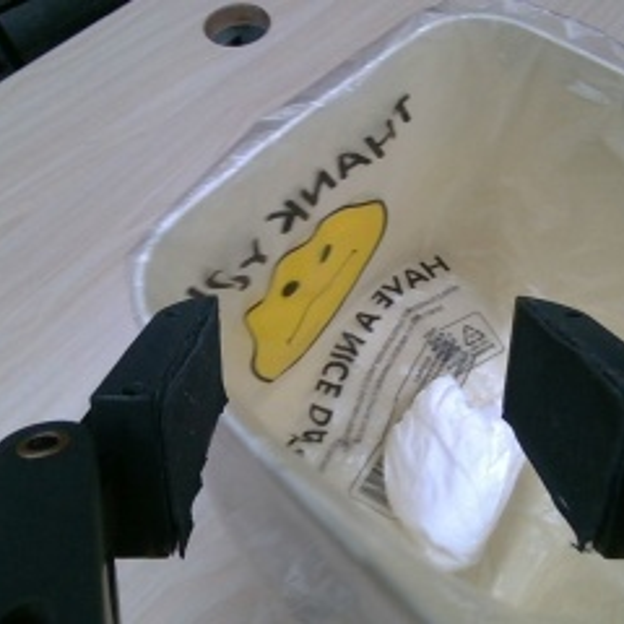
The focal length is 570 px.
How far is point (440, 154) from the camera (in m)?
0.23
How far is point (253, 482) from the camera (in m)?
0.13
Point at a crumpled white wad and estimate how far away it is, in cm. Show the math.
Location: (451, 461)
Opposite edges: (414, 538), (477, 406)
Size in the image = √((477 - 414)² + (538 - 406)²) = 146 px
Physical size ≈ 6.7 cm
Depth = focal length · physical size / size in the image = 570 · 6.7 / 146 = 26.2 cm
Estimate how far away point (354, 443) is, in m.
0.26
